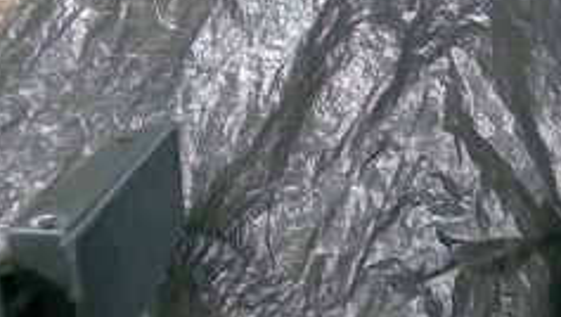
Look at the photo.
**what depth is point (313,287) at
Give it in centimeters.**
about 10.3 centimeters

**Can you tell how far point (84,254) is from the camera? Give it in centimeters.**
about 6.5 centimeters

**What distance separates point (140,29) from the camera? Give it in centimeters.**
about 12.9 centimeters

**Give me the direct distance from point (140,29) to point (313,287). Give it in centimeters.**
about 7.5 centimeters

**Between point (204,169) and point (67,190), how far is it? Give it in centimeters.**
about 4.6 centimeters

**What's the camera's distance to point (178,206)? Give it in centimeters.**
about 10.0 centimeters

